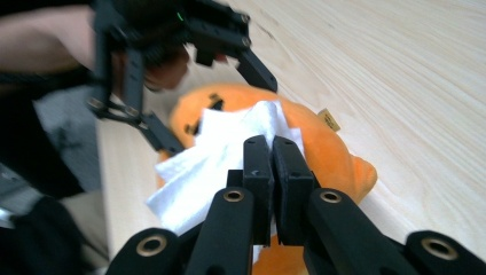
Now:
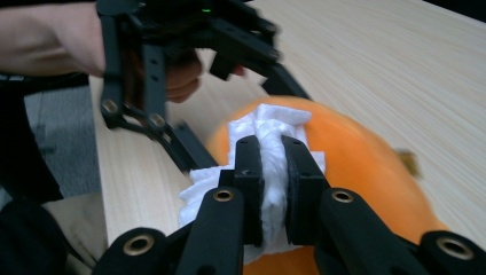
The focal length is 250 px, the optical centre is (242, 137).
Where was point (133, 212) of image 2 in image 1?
[128, 208]
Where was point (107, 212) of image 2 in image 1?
[105, 209]
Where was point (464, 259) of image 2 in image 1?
on the gripper
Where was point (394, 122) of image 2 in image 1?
[393, 104]
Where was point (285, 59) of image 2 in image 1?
[281, 43]
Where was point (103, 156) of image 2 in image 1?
[103, 155]
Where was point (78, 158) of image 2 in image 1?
hidden
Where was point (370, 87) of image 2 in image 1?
[369, 68]
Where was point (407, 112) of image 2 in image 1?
[408, 93]
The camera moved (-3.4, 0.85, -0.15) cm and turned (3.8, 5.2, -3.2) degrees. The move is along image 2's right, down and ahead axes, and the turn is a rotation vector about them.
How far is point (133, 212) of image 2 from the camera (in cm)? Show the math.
Match in image 1: (128, 208)
Lens distortion: small
With the camera's turn undone = (128, 208) rotated by (-3.8, -5.2, 3.2) degrees = (92, 223)
Shift in x = 92 - 133 = -41 px
Pixels from centre = 92 - 242 = -150 px
Depth = (focal length * move right - pixels from centre * move ahead) / shift = (250 * (-3.4) - (-150) * (-0.15)) / (-41) = (-850 - 22.5) / (-41) = -872.5 / (-41) = 21.3 cm
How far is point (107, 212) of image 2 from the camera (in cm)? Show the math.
Match in image 1: (105, 209)
Lens distortion: small
With the camera's turn undone = (105, 209) rotated by (-3.8, -5.2, 3.2) degrees = (66, 223)
Shift in x = 66 - 107 = -41 px
Pixels from centre = 66 - 242 = -176 px
Depth = (focal length * move right - pixels from centre * move ahead) / shift = (250 * (-3.4) - (-176) * (-0.15)) / (-41) = (-850 - 26.4) / (-41) = -876.4 / (-41) = 21.4 cm
